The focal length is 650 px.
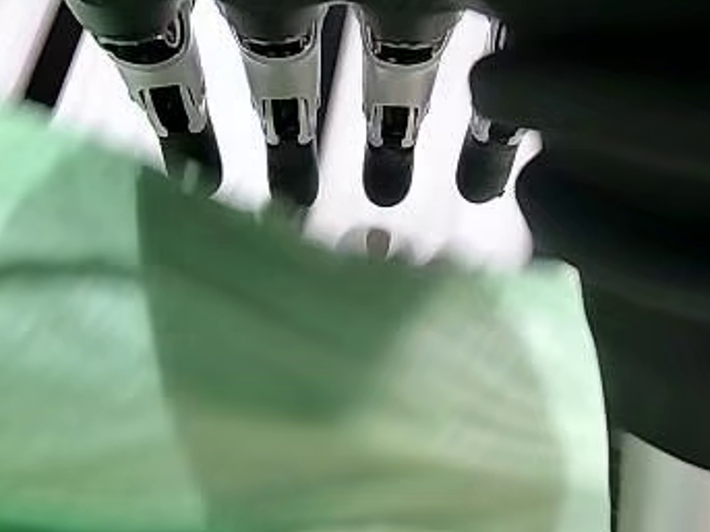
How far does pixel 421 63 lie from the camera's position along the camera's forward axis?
5.60 inches

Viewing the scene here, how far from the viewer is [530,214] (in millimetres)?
73

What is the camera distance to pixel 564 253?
7.0 cm

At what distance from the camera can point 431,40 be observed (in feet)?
0.432

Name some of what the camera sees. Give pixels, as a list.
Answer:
- green cabbage (87, 321)

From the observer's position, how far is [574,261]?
7.0 centimetres

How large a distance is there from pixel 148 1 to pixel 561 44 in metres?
0.066

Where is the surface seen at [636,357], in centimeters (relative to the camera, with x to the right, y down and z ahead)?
(3.1, 1.0, 7.0)

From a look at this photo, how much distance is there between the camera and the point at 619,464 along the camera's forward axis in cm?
7.8

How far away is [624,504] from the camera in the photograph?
0.259 feet

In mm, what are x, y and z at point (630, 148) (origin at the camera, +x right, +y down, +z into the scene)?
(25, -10, 60)

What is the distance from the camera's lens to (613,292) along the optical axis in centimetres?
6.9
